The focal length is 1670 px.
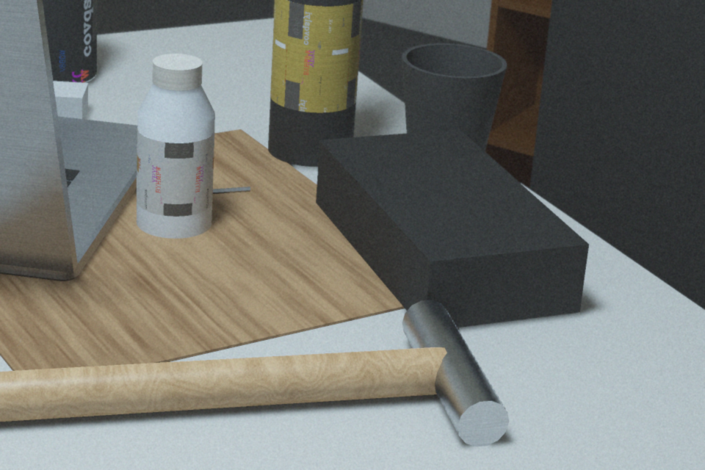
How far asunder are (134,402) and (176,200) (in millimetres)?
217

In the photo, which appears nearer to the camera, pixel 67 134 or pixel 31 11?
pixel 31 11

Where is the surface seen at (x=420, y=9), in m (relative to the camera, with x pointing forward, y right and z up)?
(4.301, 0.175, 0.579)

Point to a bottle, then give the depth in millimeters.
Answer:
[175,150], 1011 millimeters

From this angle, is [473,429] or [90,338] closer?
[473,429]

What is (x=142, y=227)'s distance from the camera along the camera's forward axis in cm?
104.1

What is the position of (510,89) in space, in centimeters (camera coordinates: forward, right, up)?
(251.6, 23.7, 21.8)

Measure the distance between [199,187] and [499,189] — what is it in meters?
0.18

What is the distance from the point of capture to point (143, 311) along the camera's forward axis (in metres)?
0.95

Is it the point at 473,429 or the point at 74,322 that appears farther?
the point at 74,322

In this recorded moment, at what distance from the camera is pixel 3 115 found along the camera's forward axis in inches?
35.08

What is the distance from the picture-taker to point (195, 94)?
101.0 centimetres

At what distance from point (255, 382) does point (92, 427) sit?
0.276 feet

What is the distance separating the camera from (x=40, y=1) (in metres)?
0.84

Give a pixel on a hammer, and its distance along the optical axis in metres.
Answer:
(276, 381), 0.849 metres

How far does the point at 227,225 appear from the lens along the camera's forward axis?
1058mm

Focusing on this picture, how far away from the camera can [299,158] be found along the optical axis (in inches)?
45.40

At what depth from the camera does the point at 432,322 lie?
0.90 m

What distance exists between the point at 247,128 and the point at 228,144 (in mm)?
38
